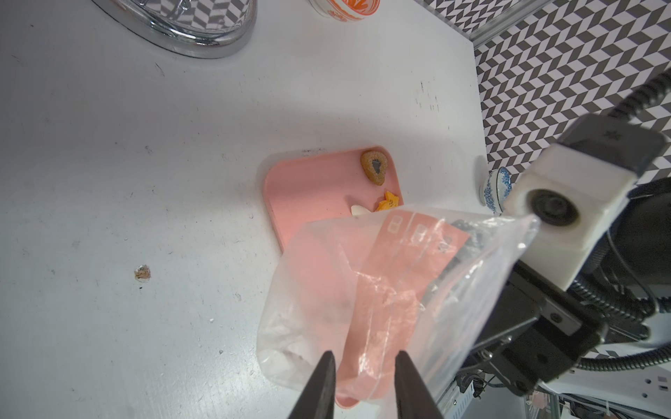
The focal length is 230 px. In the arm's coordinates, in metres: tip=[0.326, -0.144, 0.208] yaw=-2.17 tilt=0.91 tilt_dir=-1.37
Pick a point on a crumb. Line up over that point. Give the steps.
Crumb: at (142, 273)
Where the gripper would land: (225, 295)
Error right in the picture ≈ -0.065 m
Error up in the picture ≈ 0.025 m
Picture right, in the arm's axes = (cos(yaw), sin(yaw)) = (cos(-2.17), sin(-2.17)) = (-0.564, -0.826)
Picture up, in the arm's axes = (-sin(yaw), cos(yaw)) = (0.826, -0.564)
Move = error right * picture right + error up * picture up = -0.065 * (-0.564, -0.826) + 0.025 * (0.826, -0.564) = (0.057, 0.040) m
New position = tip + move = (0.326, -0.144) + (0.057, 0.040) = (0.383, -0.104) m
Length of the move = sqrt(0.057^2 + 0.040^2) = 0.070 m
Already lined up (within 0.02 m)? 0.070 >= 0.02, so no
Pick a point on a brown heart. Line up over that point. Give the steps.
Brown heart: at (375, 169)
Where the gripper would land: (225, 295)
Error right in the picture ≈ 0.203 m
Error up in the picture ≈ 0.165 m
Picture right, in the arm's axes = (cos(yaw), sin(yaw)) = (cos(-2.17), sin(-2.17)) = (-0.564, -0.826)
Picture up, in the arm's axes = (-sin(yaw), cos(yaw)) = (0.826, -0.564)
Move = error right * picture right + error up * picture up = 0.203 * (-0.564, -0.826) + 0.165 * (0.826, -0.564) = (0.022, -0.261) m
New position = tip + move = (0.326, -0.144) + (0.022, -0.261) = (0.348, -0.405) m
Length of the move = sqrt(0.022^2 + (-0.261)^2) = 0.262 m
Already lined up (within 0.02 m)? 0.262 >= 0.02, so no
